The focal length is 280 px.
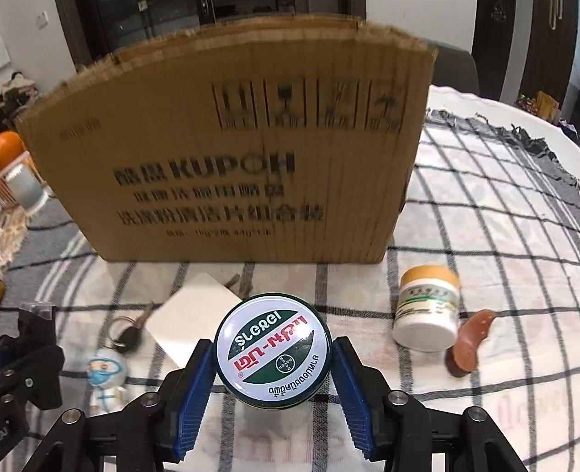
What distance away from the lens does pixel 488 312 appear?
0.504ft

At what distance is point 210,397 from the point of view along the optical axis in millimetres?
138

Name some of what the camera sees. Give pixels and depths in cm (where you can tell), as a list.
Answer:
- cardboard box [231,154]: 12.8 cm
- tan lid [429,274]: 14.6 cm
- round table [518,116]

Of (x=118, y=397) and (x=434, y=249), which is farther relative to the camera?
(x=434, y=249)

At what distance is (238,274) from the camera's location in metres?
0.196

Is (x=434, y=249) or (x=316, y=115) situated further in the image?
(x=434, y=249)

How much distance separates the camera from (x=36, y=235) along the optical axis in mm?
246

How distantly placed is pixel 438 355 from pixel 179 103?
0.197 meters

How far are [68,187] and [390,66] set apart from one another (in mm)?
190

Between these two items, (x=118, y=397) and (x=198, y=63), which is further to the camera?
(x=118, y=397)

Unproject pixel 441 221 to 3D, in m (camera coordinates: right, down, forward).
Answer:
(0.135, -0.016, 0.226)

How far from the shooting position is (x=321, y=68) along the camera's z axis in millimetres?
95

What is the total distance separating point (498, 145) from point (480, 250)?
0.890 ft

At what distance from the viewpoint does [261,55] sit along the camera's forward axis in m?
0.091

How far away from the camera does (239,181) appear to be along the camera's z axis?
14.1 cm

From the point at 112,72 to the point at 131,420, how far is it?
0.434 ft

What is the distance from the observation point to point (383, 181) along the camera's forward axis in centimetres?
13.7

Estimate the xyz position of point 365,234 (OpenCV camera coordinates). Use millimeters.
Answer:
(46, -1, 170)
